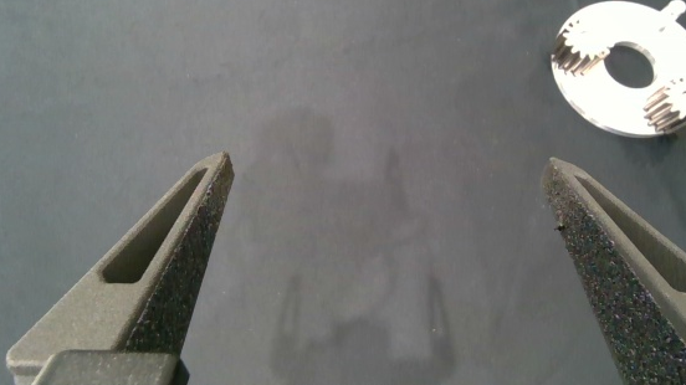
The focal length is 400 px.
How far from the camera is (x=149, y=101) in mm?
344

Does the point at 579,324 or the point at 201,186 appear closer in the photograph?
the point at 201,186

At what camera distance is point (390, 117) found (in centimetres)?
33.7

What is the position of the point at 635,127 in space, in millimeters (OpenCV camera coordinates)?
(245, -55, 327)

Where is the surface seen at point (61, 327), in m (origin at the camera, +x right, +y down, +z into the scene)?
(-0.048, 0.023, 0.070)

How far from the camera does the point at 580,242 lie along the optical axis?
0.340 feet

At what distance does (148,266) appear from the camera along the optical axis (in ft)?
0.271

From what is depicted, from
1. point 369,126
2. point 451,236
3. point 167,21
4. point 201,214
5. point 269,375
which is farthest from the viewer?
point 167,21

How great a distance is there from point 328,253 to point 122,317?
0.790 ft

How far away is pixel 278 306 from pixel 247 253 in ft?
0.150

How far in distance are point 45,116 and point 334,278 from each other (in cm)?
27.9

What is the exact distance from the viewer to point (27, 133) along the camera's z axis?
1.109 feet

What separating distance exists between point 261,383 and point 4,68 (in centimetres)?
34.7

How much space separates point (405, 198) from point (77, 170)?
0.869ft

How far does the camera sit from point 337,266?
1.007 ft

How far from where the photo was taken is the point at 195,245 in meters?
0.098

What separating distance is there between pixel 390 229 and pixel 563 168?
0.203 meters

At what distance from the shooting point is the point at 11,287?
1.005 ft

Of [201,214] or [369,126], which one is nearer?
[201,214]

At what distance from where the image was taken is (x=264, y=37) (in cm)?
35.8

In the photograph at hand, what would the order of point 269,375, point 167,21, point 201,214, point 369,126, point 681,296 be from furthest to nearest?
point 167,21
point 369,126
point 269,375
point 201,214
point 681,296

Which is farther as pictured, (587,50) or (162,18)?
(162,18)

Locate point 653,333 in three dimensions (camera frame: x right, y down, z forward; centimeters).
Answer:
(6.1, 2.8, 7.7)
